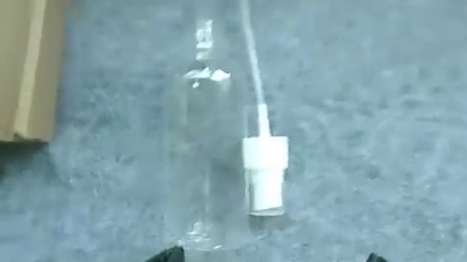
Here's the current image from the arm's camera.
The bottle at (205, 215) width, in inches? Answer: about 1.7 in
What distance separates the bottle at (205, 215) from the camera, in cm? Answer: about 22.7 cm
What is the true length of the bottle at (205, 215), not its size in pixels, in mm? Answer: about 129 mm
